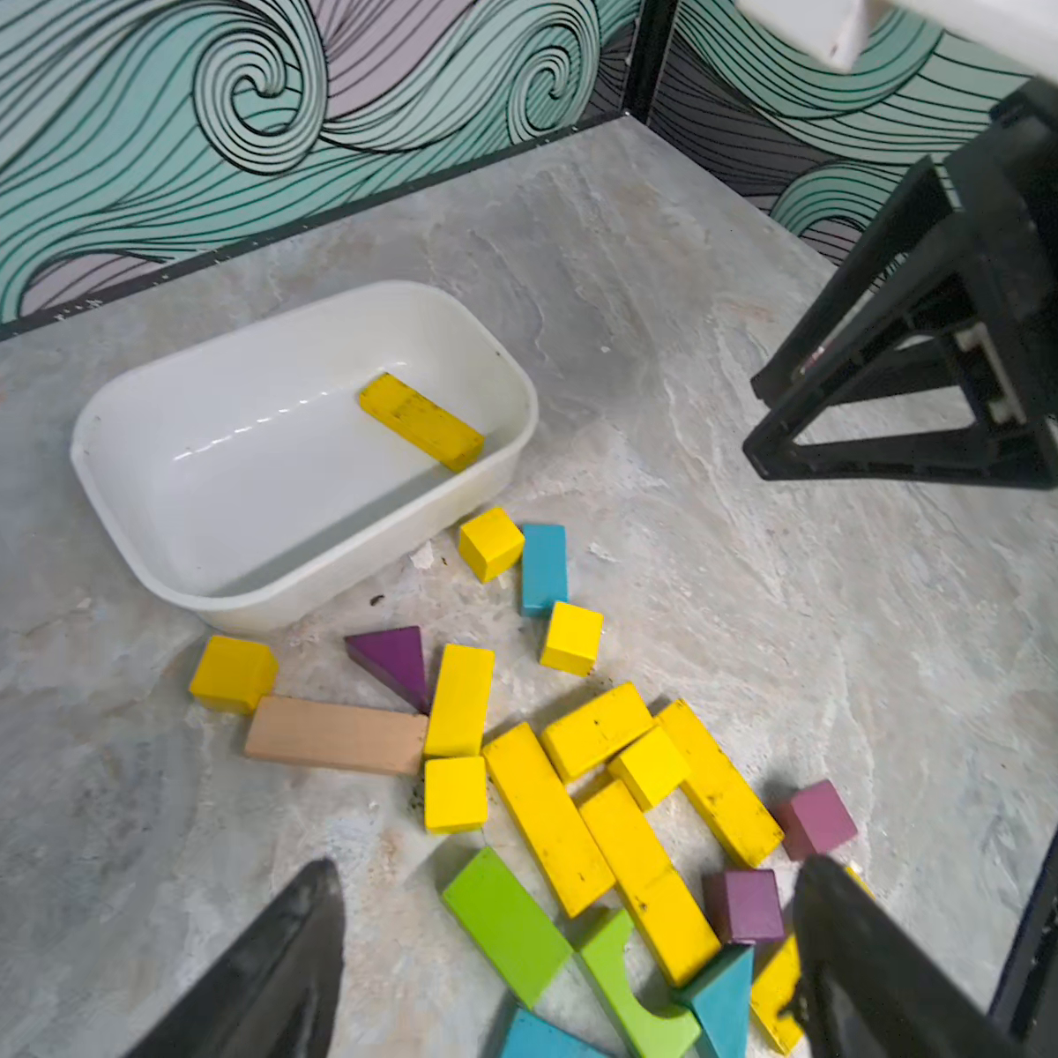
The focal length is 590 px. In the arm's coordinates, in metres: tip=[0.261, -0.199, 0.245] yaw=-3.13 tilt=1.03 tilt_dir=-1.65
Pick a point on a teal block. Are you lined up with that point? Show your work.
Teal block: at (717, 994)
Where the gripper would land if lowered vertically: (497, 914)
Gap right in the picture ~ 0.103 m
Gap up in the picture ~ -0.029 m
Picture right, in the arm's axes = (cos(yaw), sin(yaw)) = (cos(-3.13), sin(-3.13)) = (-1.000, -0.012)
Picture up, in the arm's axes = (-sin(yaw), cos(yaw)) = (0.012, -1.000)
Move = gap right * picture right + gap up * picture up = 0.103 * (-1.000, -0.012) + (-0.029) * (0.012, -1.000) = (-0.103, 0.028) m
New position = tip + move = (0.261, -0.199) + (-0.103, 0.028) = (0.158, -0.171) m
Distance to move = sqrt((-0.103)**2 + 0.028**2) = 0.107 m
Lined up (within 0.02 m)? 0.107 >= 0.02, so no
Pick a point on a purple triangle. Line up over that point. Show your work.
Purple triangle: at (388, 651)
Where the gripper would land if lowered vertically: (497, 914)
Gap right in the picture ~ -0.068 m
Gap up in the picture ~ 0.116 m
Picture right, in the arm's axes = (cos(yaw), sin(yaw)) = (cos(-3.13), sin(-3.13)) = (-1.000, -0.012)
Picture up, in the arm's axes = (-sin(yaw), cos(yaw)) = (0.012, -1.000)
Move = gap right * picture right + gap up * picture up = -0.068 * (-1.000, -0.012) + 0.116 * (0.012, -1.000) = (0.069, -0.115) m
New position = tip + move = (0.261, -0.199) + (0.069, -0.115) = (0.330, -0.314) m
Distance to move = sqrt(0.069**2 + (-0.115)**2) = 0.134 m
Lined up to begin with (within 0.02 m)? 0.134 >= 0.02, so no
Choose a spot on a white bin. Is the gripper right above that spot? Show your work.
White bin: at (253, 490)
Where the gripper would land if lowered vertically: (497, 914)
Gap right in the picture ~ -0.171 m
Gap up in the picture ~ 0.222 m
Picture right, in the arm's axes = (cos(yaw), sin(yaw)) = (cos(-3.13), sin(-3.13)) = (-1.000, -0.012)
Picture up, in the arm's axes = (-sin(yaw), cos(yaw)) = (0.012, -1.000)
Move = gap right * picture right + gap up * picture up = -0.171 * (-1.000, -0.012) + 0.222 * (0.012, -1.000) = (0.174, -0.220) m
New position = tip + move = (0.261, -0.199) + (0.174, -0.220) = (0.435, -0.419) m
Distance to move = sqrt(0.174**2 + (-0.220)**2) = 0.280 m
Lined up (within 0.02 m)? 0.280 >= 0.02, so no
